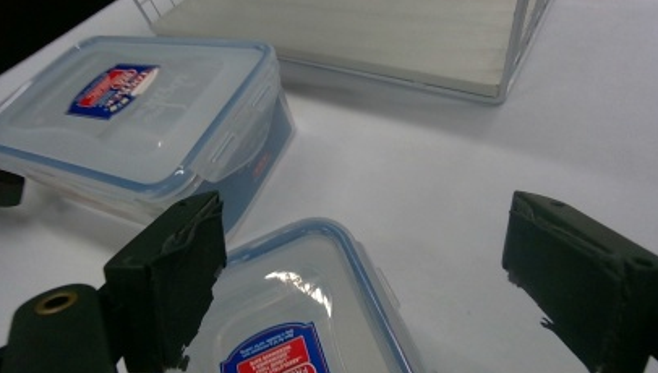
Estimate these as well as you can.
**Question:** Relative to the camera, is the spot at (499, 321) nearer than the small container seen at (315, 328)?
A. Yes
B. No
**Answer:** B

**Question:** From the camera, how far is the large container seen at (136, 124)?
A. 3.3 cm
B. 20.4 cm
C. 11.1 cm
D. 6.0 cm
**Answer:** B

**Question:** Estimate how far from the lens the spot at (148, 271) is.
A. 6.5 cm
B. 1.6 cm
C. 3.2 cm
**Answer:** A

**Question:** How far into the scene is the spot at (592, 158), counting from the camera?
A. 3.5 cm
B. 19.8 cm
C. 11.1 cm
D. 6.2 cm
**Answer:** B

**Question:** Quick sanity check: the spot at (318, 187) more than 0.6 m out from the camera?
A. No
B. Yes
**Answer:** A

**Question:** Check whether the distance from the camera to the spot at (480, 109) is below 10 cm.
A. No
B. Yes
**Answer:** A

